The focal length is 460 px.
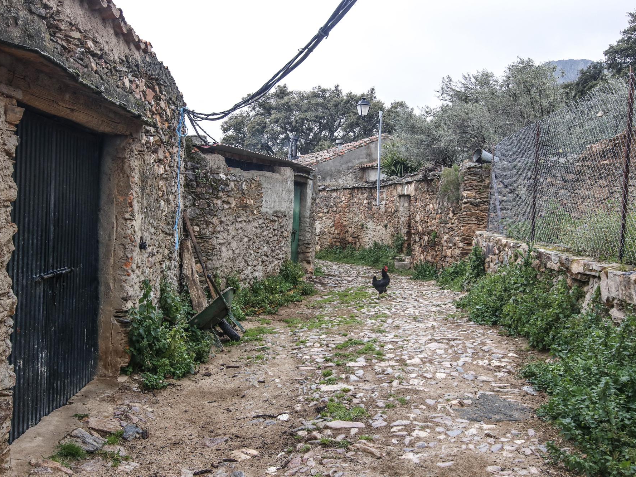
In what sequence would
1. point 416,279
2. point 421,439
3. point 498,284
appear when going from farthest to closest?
point 416,279, point 498,284, point 421,439

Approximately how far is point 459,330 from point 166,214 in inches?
161

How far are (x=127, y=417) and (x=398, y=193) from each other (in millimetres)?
12524

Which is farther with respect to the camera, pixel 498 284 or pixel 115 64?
pixel 498 284

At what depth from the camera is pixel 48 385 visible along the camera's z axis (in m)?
3.27

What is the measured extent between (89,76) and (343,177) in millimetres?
17429

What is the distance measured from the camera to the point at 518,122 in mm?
11954

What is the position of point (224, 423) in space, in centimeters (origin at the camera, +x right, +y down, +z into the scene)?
(-74, 147, 364)

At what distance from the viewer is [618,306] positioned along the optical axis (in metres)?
4.03

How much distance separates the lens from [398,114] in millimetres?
17126

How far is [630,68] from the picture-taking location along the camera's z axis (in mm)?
4764

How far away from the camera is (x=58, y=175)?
336 centimetres

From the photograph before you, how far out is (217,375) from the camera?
15.4 ft

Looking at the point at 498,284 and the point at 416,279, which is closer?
the point at 498,284

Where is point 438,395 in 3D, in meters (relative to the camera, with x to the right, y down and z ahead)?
(1.03, 1.34, 3.93)

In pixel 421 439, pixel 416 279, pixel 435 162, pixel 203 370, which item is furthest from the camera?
pixel 435 162

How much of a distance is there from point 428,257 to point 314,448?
986 cm

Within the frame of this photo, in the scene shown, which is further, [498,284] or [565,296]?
[498,284]

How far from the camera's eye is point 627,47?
17.8 metres

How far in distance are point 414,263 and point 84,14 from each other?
36.9 ft

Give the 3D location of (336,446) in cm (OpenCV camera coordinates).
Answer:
(13, 140, 310)

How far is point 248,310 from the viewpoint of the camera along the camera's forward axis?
755cm

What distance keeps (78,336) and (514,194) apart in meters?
7.35
